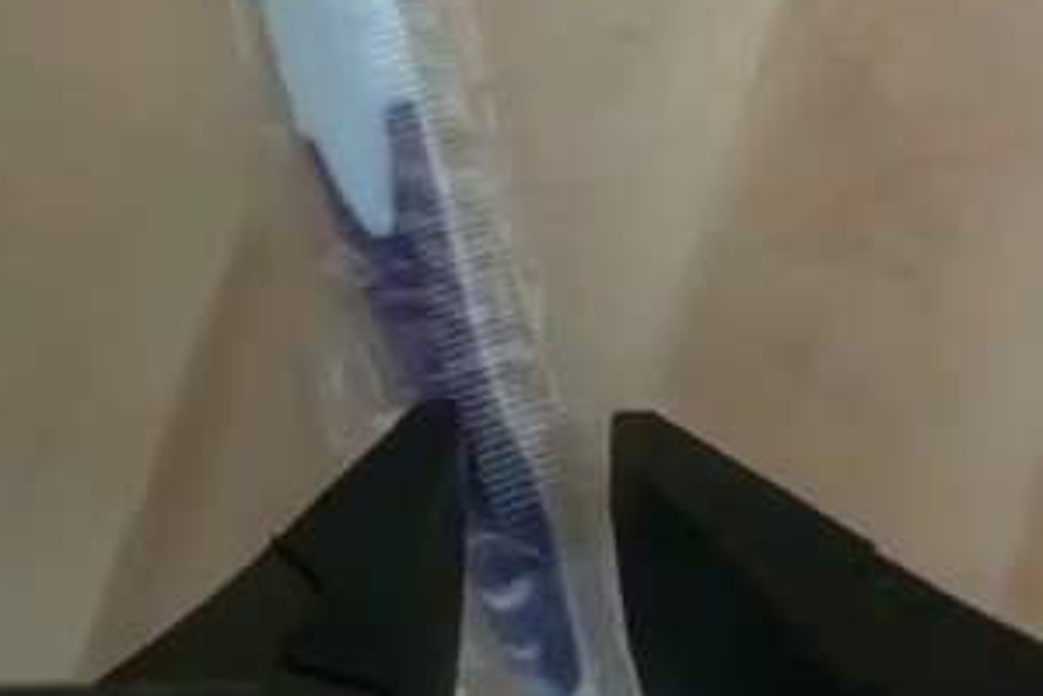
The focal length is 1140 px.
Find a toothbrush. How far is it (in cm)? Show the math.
Location: (421, 232)
Edge pixels: (358, 261), (494, 214)
Apparent size = √((494 - 358)² + (261 - 214)²) = 144 px
Physical size ≈ 1.4 cm
Depth = focal length × physical size / apparent size = 1140 × 1.4 / 144 = 11.1 cm
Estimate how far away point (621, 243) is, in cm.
11.7
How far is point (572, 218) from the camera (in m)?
0.116
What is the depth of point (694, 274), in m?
0.117
